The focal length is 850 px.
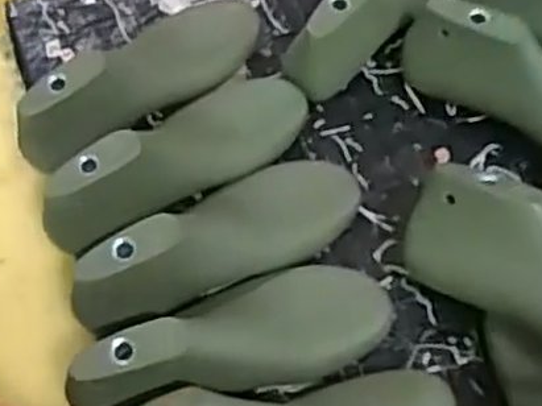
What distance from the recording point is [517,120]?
0.640 metres

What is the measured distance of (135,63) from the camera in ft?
2.121

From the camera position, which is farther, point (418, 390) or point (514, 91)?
point (514, 91)

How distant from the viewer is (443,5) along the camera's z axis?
62.0cm

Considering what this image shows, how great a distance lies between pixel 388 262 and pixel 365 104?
0.134 meters

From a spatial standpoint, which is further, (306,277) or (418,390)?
(306,277)

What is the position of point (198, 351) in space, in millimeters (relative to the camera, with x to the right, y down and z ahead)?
(-43, 86, 495)

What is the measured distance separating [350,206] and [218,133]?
106 millimetres

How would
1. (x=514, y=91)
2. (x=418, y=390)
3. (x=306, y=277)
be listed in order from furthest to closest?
1. (x=514, y=91)
2. (x=306, y=277)
3. (x=418, y=390)

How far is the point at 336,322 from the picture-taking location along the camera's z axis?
53.5cm

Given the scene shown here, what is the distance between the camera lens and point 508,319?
0.529m

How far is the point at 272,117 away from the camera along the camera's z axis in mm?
627

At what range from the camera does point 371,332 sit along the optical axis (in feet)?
1.823

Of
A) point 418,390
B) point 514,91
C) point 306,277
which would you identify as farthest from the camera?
point 514,91

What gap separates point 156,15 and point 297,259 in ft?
0.852

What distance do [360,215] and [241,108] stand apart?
116 millimetres

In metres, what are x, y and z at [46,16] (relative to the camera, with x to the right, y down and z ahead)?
(-0.187, -0.156, 0.687)

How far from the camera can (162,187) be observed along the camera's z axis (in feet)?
1.875

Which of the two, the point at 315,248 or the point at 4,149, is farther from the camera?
the point at 4,149

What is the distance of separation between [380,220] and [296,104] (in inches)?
4.17

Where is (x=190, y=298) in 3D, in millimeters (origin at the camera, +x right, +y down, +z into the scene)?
(-53, 62, 554)

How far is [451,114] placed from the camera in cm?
67.0

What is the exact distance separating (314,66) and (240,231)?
0.150 meters
